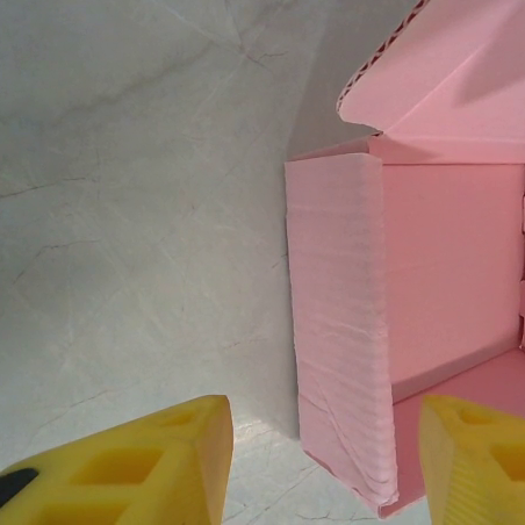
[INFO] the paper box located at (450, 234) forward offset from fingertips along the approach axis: 11.8 cm
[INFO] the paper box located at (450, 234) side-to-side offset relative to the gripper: Right 5.7 cm
